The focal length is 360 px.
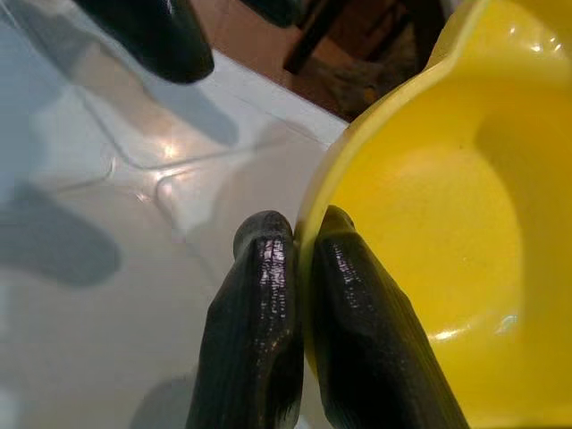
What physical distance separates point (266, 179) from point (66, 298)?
0.080 meters

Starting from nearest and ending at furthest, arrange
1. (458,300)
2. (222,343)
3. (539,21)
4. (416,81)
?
(222,343)
(416,81)
(539,21)
(458,300)

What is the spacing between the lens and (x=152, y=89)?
139 millimetres

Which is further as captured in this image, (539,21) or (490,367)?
(490,367)

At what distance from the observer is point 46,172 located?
10.8 centimetres

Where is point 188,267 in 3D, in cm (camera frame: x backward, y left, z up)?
(-11.8, 3.2, -1.9)

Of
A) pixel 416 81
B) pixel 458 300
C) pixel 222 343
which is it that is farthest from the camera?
pixel 458 300

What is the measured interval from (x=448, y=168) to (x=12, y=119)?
5.63 inches

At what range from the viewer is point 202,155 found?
0.138 m

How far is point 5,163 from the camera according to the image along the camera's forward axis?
0.341 feet

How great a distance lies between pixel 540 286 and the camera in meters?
0.147

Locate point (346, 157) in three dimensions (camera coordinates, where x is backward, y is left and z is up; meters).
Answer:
(-0.079, -0.013, 0.011)

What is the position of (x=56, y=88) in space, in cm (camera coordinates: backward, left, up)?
(-12.0, 7.7, 4.1)

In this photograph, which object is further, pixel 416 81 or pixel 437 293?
pixel 437 293

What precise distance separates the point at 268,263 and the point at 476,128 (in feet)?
0.325

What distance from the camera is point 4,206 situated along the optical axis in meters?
0.100

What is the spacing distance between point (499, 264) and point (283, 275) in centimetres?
11.5

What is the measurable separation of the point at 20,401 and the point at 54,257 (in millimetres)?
35

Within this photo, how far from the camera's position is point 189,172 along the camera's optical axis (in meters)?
0.133

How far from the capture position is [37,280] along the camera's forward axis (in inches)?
3.81

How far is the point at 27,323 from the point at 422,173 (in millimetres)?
126

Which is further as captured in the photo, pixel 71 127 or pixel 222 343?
pixel 71 127

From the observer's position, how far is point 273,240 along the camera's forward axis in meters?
0.072
